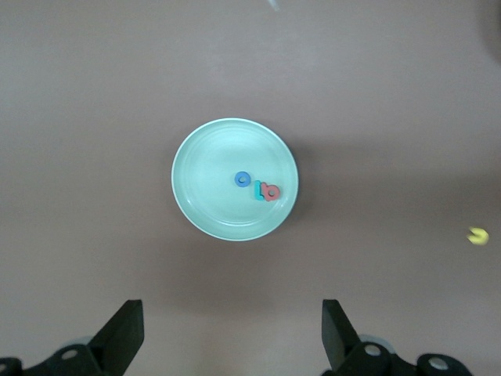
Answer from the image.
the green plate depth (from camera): 47.5 centimeters
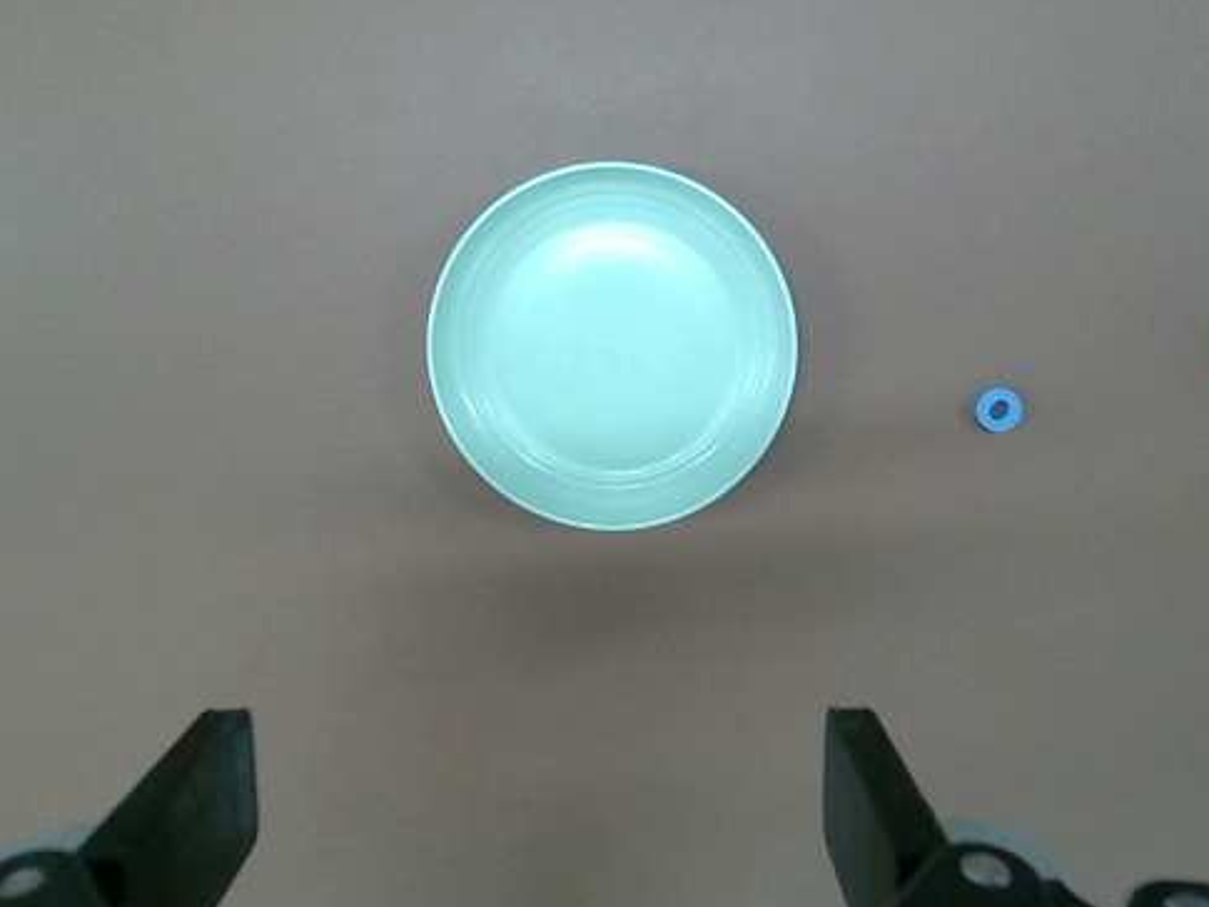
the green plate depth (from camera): 53.2 centimeters
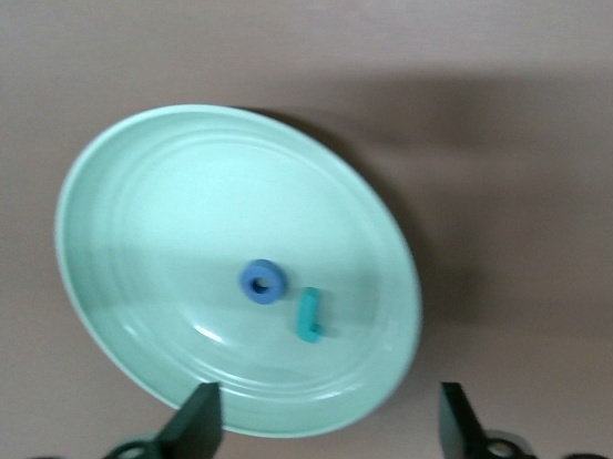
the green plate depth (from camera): 22.5 centimeters
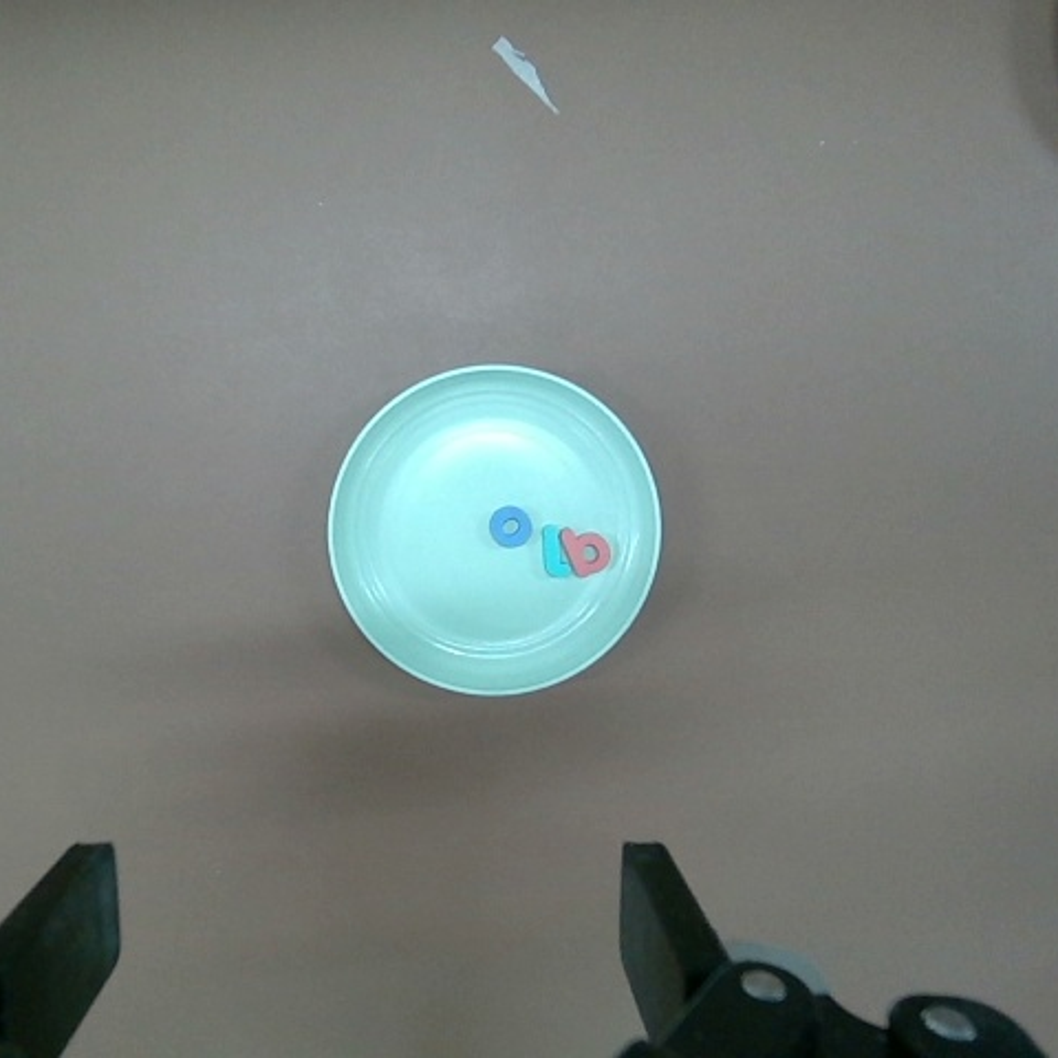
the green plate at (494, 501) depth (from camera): 52.5 centimeters
